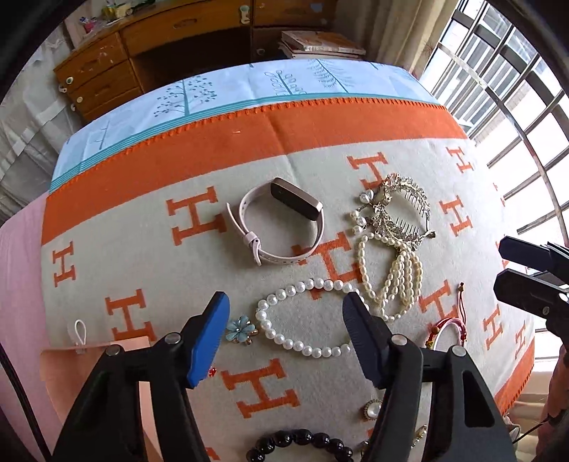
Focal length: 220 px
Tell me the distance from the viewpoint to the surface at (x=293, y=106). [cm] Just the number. 21.4
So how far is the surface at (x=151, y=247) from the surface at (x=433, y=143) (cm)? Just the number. 34.6
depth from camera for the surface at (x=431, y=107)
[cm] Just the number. 25.3
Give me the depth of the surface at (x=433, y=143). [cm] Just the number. 22.2
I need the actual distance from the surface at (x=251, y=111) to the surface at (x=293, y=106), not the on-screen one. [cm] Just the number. 4.8
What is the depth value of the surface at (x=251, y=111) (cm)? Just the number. 20.8
